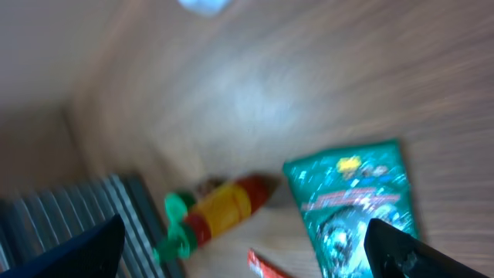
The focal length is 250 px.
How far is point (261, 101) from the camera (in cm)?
35.4
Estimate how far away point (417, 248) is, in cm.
6.9
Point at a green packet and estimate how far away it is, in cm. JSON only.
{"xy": [349, 181], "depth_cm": 28.8}
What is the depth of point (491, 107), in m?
0.211
